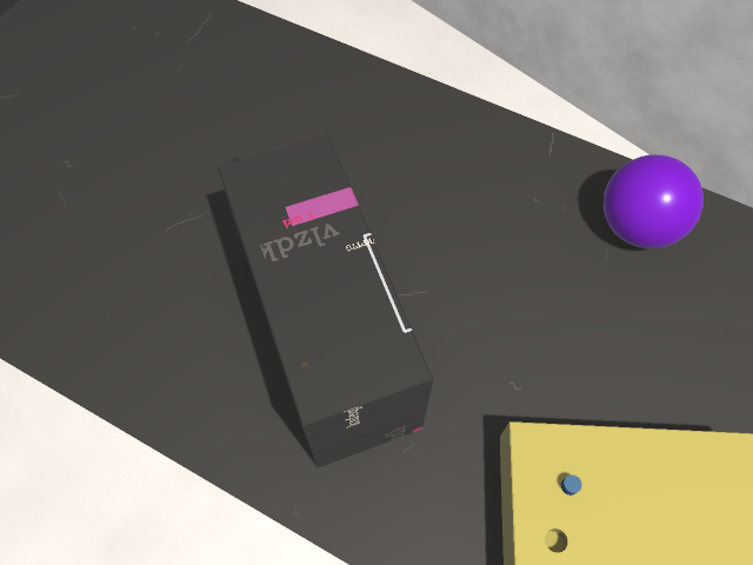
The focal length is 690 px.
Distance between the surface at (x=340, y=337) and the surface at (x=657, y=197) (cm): 20.6
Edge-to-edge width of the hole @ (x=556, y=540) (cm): 1.1
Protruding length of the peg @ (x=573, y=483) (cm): 0.7
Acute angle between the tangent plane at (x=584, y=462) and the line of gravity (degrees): 90
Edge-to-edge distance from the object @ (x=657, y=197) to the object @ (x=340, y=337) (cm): 15.1
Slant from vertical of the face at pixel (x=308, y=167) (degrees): 90
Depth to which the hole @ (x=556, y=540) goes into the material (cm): 0.9
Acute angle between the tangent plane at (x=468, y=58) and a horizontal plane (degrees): 0
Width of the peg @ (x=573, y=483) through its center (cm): 0.9
